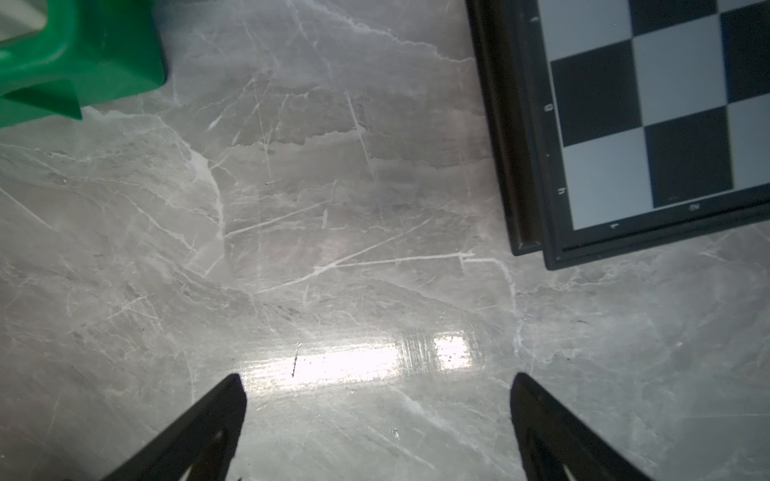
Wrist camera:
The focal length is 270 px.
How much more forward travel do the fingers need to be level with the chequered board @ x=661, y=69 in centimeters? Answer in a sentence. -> The chequered board is 7.4 centimetres ahead.
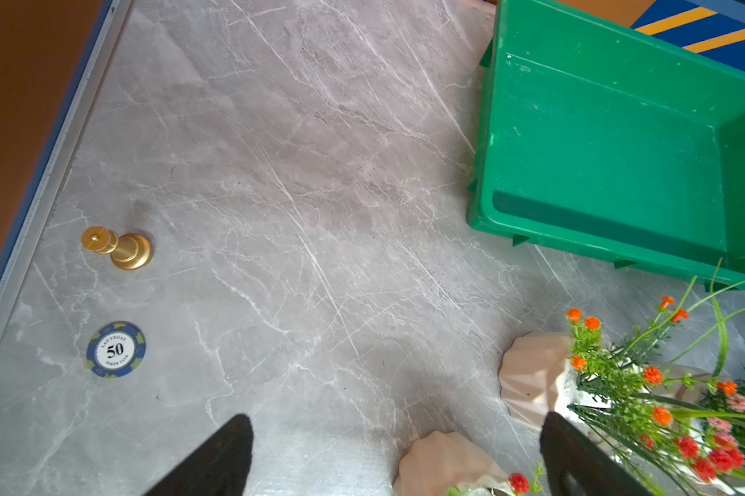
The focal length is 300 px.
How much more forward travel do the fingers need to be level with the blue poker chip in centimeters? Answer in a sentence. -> The blue poker chip is 12.3 centimetres ahead.
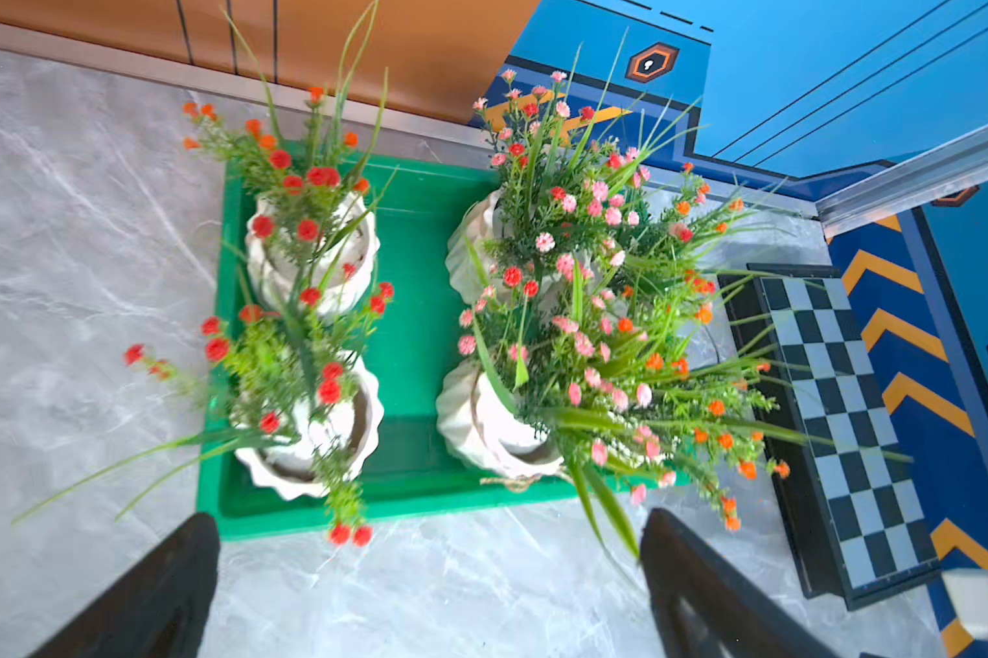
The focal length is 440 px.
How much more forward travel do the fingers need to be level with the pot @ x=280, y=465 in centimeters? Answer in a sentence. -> The pot @ x=280, y=465 is 12.3 centimetres ahead.
